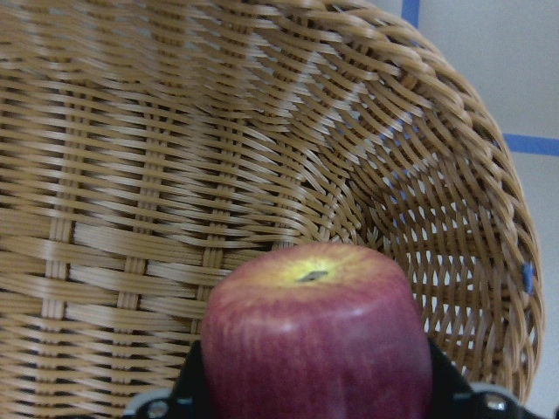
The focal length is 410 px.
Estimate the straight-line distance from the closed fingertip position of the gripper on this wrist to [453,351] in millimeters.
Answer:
67

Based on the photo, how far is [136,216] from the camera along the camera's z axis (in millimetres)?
185

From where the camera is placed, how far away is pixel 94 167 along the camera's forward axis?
0.181m

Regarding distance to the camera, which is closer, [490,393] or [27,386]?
[490,393]

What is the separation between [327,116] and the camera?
184 millimetres

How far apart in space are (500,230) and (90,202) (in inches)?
6.82

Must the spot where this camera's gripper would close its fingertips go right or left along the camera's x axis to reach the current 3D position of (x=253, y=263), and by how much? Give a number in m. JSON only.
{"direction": "left", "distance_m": 0.022}

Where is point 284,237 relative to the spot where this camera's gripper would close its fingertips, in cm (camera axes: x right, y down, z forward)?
(-1.0, -4.5, 3.9)

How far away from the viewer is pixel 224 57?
0.550ft

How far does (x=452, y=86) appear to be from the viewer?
0.154 metres

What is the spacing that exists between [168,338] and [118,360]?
2.4 cm

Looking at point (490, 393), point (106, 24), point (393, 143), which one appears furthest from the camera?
point (393, 143)

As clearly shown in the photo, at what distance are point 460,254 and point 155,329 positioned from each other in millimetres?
141

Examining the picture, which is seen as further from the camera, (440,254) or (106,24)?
(440,254)

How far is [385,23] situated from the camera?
148mm

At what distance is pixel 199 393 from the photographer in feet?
0.414

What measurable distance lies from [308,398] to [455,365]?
0.159ft

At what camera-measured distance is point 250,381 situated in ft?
0.390

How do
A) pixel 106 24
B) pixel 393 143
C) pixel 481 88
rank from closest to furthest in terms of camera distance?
pixel 106 24
pixel 393 143
pixel 481 88

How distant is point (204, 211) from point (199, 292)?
0.126 feet

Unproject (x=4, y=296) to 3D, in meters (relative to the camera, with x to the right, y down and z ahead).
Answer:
(-0.120, 0.037, 0.176)

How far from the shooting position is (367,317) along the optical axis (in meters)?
0.121

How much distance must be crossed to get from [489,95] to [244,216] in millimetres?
157

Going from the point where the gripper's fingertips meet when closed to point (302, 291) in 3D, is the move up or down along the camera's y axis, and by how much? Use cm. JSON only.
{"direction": "up", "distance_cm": 3.2}

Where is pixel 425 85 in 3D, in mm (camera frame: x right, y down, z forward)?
(55, -48, 154)

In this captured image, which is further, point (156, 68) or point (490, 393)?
point (156, 68)

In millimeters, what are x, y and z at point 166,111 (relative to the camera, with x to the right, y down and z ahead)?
(-54, -47, 190)
